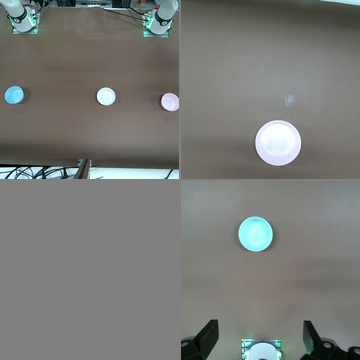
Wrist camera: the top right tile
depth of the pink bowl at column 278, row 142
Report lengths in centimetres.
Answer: Maybe 60 centimetres.
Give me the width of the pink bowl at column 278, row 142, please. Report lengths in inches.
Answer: My estimate is 5 inches.
